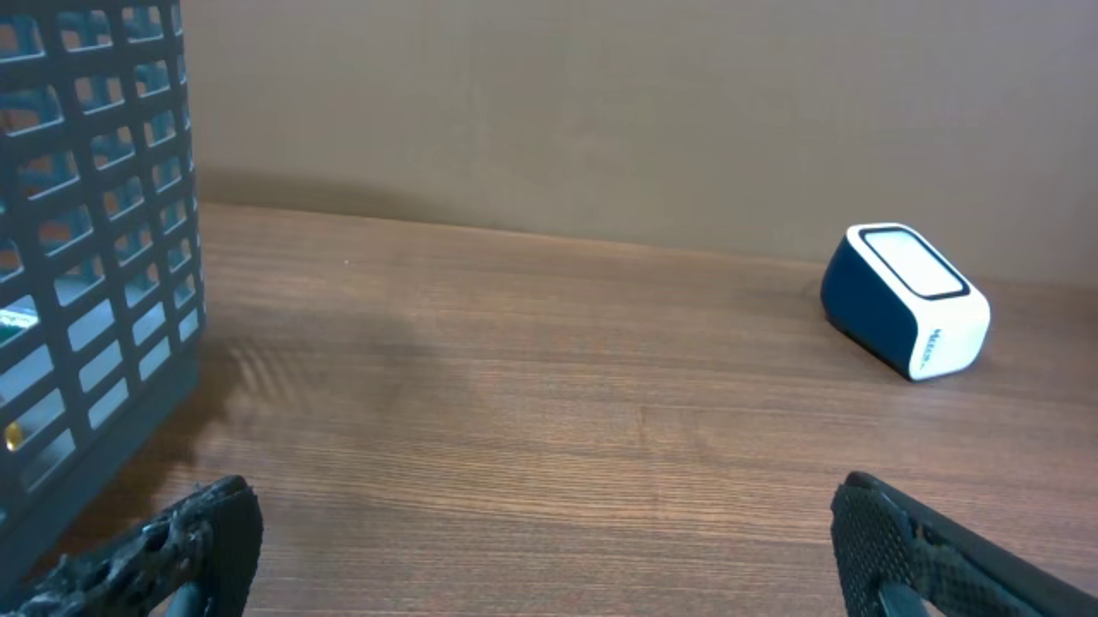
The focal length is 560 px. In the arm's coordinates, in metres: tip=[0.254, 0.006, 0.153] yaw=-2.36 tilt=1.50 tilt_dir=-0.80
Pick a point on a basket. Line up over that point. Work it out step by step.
Basket: pixel (100, 256)
Spot straight below the gripper: below the picture
Gap right in the picture ≈ -0.189 m
Gap up in the picture ≈ 0.150 m
Picture right, in the arm's axes = (cos(yaw), sin(yaw)) = (cos(-2.36), sin(-2.36)) = (-0.710, -0.704)
Picture up, in the arm's axes = (-sin(yaw), cos(yaw)) = (0.704, -0.710)
Move = gap right * picture right + gap up * picture up = -0.189 * (-0.710, -0.704) + 0.150 * (0.704, -0.710) = (0.240, 0.027) m
New position = tip + move = (0.254, 0.006) + (0.240, 0.027) = (0.494, 0.033) m
Distance to move = sqrt(0.240^2 + 0.027^2) = 0.242 m
Already lined up (within 0.02 m)? 0.242 >= 0.02, so no
